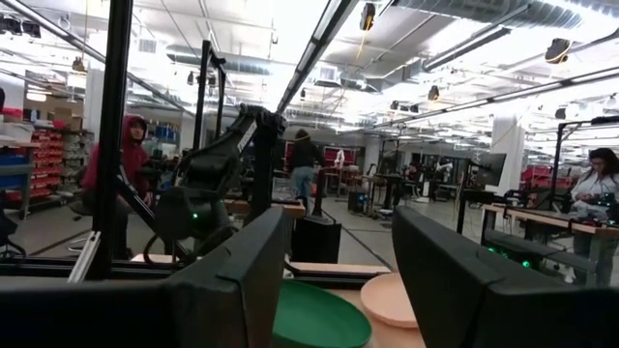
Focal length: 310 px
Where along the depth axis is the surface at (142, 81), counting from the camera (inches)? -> Roughly 188.6 inches.
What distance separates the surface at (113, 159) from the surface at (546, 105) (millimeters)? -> I get 5664 millimeters.
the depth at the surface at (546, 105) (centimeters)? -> The camera is 462.6 centimeters from the surface at (546, 105).
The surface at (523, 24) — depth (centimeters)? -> About 265.7 centimeters from the camera.
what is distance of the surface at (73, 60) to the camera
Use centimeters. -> 428.9 centimeters or so.
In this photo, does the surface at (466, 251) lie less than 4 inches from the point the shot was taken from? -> yes
